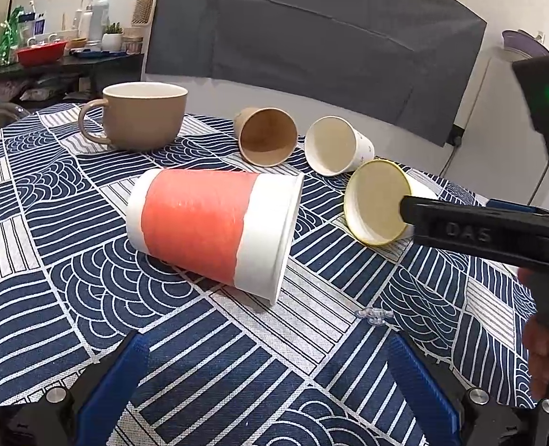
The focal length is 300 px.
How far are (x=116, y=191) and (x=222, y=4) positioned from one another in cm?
85.6

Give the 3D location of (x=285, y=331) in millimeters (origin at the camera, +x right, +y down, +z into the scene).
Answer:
(6, 60, 157)

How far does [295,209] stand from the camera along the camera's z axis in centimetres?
13.7

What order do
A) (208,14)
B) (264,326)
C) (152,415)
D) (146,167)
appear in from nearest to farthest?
(152,415), (264,326), (146,167), (208,14)

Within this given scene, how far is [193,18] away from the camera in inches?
30.24

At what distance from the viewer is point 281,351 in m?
0.146

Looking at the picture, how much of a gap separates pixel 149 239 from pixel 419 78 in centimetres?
110.0

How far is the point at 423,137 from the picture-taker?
3.373ft

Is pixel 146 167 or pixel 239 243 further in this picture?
pixel 146 167

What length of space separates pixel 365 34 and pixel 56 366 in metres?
1.083

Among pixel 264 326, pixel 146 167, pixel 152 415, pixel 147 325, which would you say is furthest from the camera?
pixel 146 167

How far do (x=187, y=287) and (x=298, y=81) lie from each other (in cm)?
90.9

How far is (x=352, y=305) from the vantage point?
188mm

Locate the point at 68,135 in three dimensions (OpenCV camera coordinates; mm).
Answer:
(-262, -120, 303)

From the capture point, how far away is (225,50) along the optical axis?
2.760 feet

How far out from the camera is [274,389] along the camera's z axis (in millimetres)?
125

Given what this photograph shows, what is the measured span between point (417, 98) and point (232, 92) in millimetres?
667

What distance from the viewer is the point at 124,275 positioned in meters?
0.159

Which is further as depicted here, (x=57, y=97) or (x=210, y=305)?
(x=57, y=97)

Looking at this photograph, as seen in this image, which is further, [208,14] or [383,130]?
[383,130]

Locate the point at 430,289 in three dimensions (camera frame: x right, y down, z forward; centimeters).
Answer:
(13.6, 5.4, 22.6)

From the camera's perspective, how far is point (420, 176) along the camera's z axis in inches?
20.25

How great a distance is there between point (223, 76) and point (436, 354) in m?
0.966
